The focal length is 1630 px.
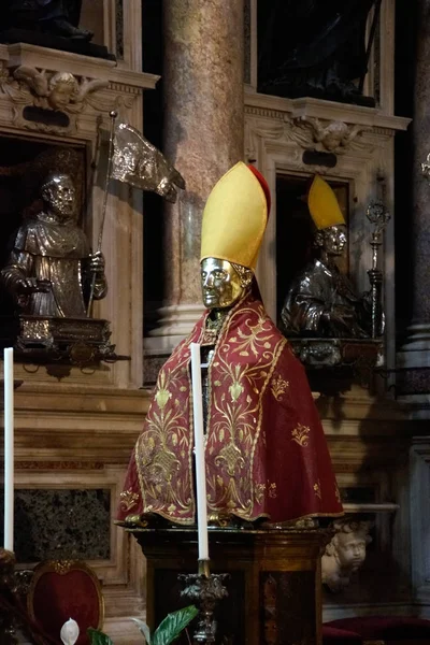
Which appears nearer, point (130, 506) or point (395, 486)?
point (130, 506)

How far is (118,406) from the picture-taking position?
31.5ft

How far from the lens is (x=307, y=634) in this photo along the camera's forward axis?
7.15 m

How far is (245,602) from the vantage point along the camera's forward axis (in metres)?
6.98

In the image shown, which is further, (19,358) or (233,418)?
(19,358)

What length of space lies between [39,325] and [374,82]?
380 centimetres

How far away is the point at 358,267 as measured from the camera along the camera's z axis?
11.6 meters

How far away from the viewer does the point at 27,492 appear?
9.21 metres

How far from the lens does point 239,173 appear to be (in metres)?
7.82

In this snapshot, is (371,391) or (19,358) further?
(371,391)

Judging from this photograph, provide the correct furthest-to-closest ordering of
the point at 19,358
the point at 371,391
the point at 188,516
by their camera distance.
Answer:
the point at 371,391 → the point at 19,358 → the point at 188,516

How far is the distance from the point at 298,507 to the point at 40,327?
2594mm

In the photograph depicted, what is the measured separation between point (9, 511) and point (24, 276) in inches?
223

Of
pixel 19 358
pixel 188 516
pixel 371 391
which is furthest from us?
pixel 371 391

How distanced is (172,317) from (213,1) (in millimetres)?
1964

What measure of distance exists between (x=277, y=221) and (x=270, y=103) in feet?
3.17

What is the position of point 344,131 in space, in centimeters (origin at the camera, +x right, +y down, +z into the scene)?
(90, -133, 1141)

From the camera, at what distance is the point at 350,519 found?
35.6 ft

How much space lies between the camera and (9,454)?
13.3 ft

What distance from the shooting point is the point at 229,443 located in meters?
7.30

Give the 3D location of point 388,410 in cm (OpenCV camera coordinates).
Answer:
(120, 61, 1129)

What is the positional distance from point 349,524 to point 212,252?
370 cm

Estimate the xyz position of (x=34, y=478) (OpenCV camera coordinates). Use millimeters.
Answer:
(-1018, 884, 9242)
